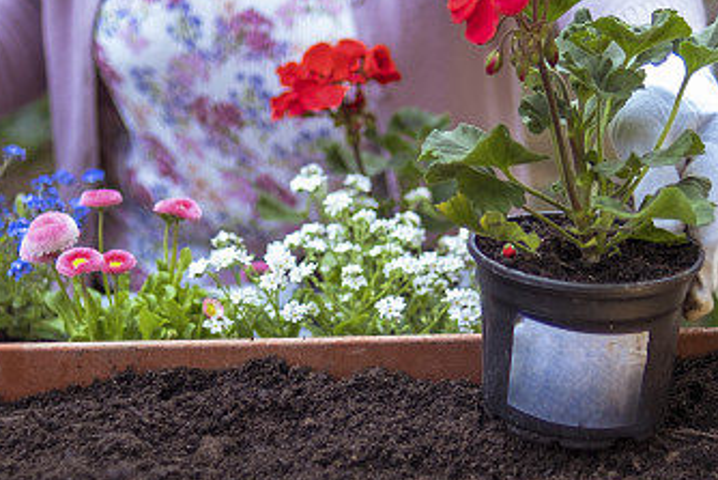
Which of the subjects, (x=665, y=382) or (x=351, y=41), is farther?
(x=351, y=41)

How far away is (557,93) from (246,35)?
2.32ft

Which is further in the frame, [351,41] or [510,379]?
[351,41]

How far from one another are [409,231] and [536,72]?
34 cm

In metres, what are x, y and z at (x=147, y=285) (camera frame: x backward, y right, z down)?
(-1.35, -0.21, 0.04)

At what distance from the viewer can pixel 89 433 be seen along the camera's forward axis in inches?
42.3

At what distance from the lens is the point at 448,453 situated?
1042 mm

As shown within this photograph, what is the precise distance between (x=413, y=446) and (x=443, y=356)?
166 mm

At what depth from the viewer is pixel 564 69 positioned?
1.05 meters

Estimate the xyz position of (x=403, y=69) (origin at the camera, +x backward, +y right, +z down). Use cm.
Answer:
(-171, 5, -21)

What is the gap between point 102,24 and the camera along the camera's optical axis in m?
1.75

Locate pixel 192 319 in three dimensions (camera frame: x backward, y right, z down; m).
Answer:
(-1.33, -0.16, 0.08)

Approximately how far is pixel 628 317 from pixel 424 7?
30.3 inches

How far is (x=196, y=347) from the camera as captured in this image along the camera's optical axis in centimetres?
119

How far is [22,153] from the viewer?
145 cm

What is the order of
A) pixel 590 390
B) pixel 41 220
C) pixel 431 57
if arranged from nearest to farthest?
pixel 590 390 → pixel 41 220 → pixel 431 57

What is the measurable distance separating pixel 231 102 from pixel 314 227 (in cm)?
46

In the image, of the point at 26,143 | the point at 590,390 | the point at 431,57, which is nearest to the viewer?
the point at 590,390

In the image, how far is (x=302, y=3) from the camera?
1.71m

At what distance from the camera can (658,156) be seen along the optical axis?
3.40ft

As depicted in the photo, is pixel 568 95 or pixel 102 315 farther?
pixel 102 315

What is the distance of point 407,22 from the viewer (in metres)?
1.68

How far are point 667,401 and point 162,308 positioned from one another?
49cm
